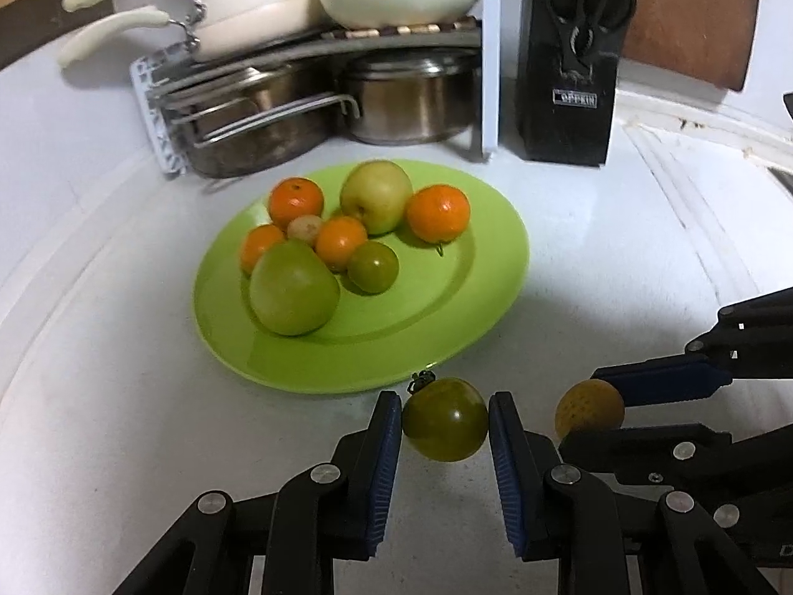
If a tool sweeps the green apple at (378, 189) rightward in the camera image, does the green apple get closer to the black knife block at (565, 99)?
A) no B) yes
B
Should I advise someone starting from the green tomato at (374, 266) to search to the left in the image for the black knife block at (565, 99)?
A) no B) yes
A
